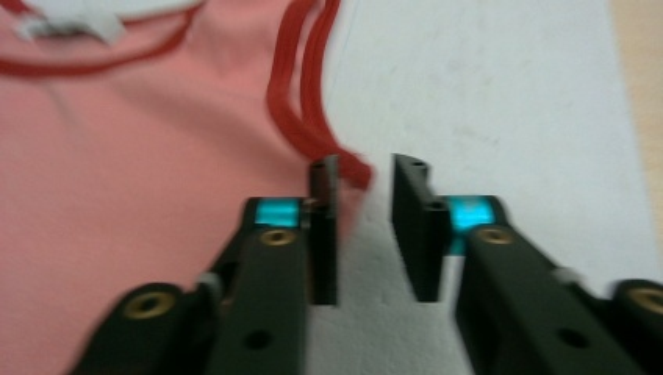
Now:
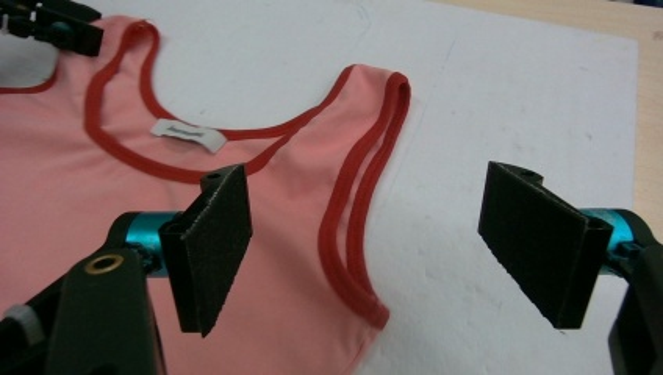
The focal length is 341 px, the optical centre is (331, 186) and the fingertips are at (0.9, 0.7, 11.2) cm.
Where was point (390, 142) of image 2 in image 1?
[333, 2]
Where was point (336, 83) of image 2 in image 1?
out of view
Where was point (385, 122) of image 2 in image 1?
out of view
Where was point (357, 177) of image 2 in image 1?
[301, 39]
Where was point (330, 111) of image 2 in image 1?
out of view
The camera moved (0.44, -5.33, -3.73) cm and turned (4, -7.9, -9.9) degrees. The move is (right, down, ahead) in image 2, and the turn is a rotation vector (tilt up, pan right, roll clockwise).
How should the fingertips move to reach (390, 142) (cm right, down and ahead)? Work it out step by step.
In image 1: (333, 2)
Lens distortion: small
Without the rotation = (333, 2) rotated by (-4, 7.9, 9.9) degrees = (408, 36)
Parallax in y = 36 - 142 = -106 px
Pixels from centre = 36 - 186 = -150 px
Depth = (focal length × move down - pixels from centre × move ahead) / parallax = (341 × (-5.33) - (-150) × (-3.73)) / (-106) = (-1817.53 - 559.5) / (-106) = -2377.03 / (-106) = 22.4 cm
Right of the camera = (x - centre x) × depth / focal length = (390 - 331) × 22.4 / 341 = 3.9 cm
Down from the camera = (y - centre y) × depth / focal length = (142 - 186) × 22.4 / 341 = -2.9 cm
From the fingertips = (right, down, depth) - fingertips = (3.9, -2.9, 22.4) - (0.9, 0.7, 11.2) = (3.0, -3.6, 11.2) cm
Between the fingers? no
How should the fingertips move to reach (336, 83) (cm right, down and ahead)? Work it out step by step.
In image 1: out of view, so can't triangulate
Depth by eye ≈ 23.7 cm
Right of the camera = (x - centre x) × depth / focal length = (336 - 331) × 23.7 / 341 = 0.3 cm
Down from the camera = (y - centre y) × depth / focal length = (83 - 186) × 23.7 / 341 = -7.2 cm
From the fingertips = (right, down, depth) - fingertips = (0.3, -7.2, 23.7) - (0.9, 0.7, 11.2) = (-0.6, -7.9, 12.5) cm
Between the fingers? no
